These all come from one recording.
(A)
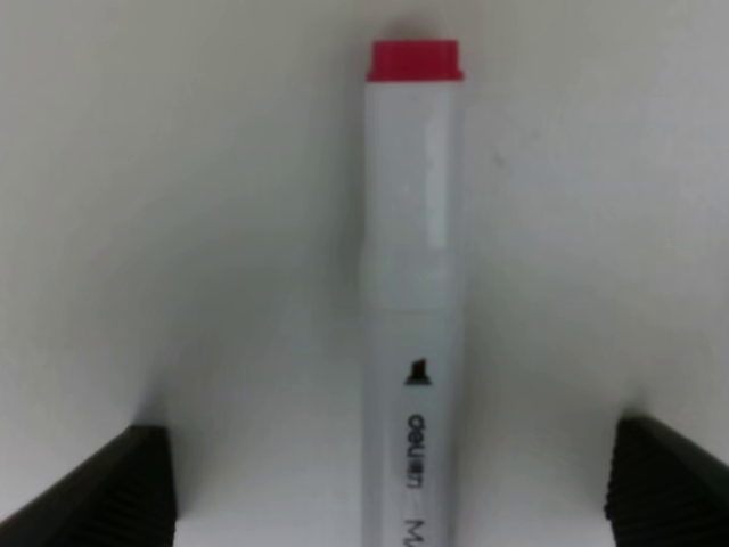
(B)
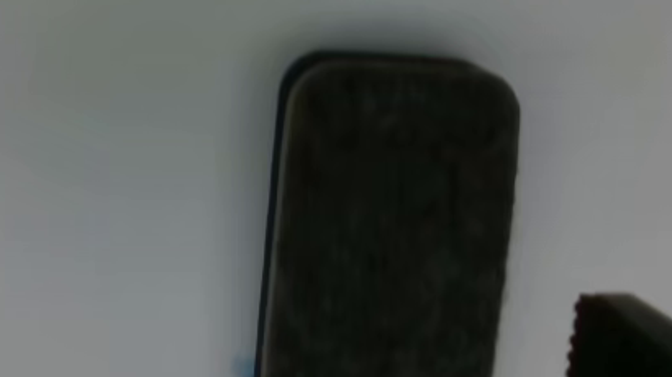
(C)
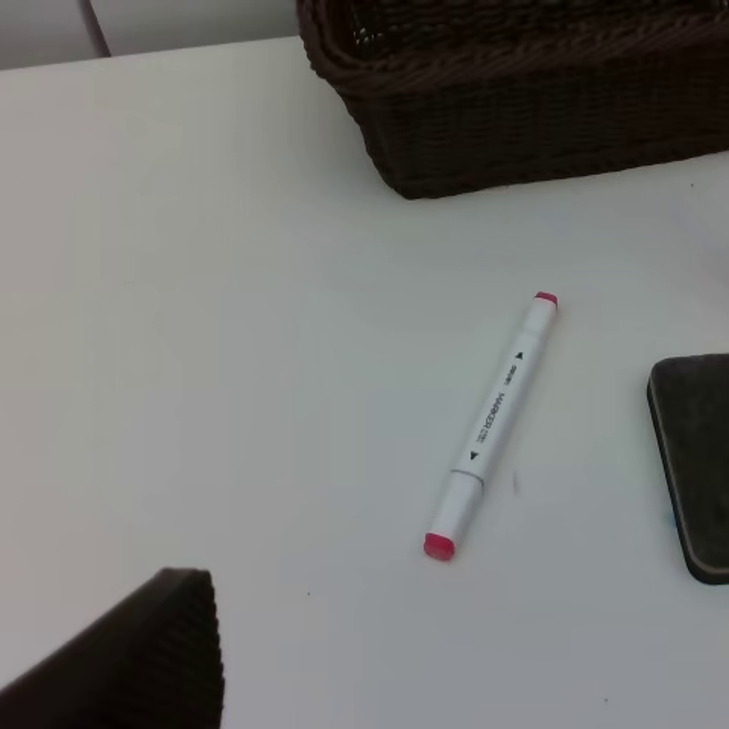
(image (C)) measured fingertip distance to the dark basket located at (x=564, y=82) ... 0.41 meters.
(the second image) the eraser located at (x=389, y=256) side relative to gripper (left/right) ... Right.
